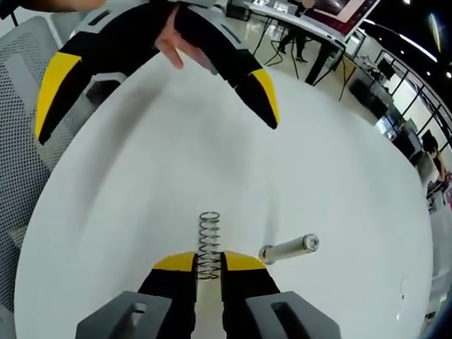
Question: width of the spring at (210, 229)?
Answer: I'd put it at 1.6 cm.

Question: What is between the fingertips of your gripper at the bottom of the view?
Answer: A coiled metal spring is between my gripper's yellow-tipped fingers.

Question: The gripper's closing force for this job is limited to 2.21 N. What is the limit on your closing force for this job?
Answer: 2.21 N

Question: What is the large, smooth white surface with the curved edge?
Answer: A table top

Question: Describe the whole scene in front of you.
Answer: A white round-edged table fills most of the view, with a metal spring at the gripper's fingertips and a metal cylinder lying nearby. Another black and yellow gripper reaches in from the top left, with a person's hand beside it. Behind the table is an office-like room with desks and a person at the right edge.

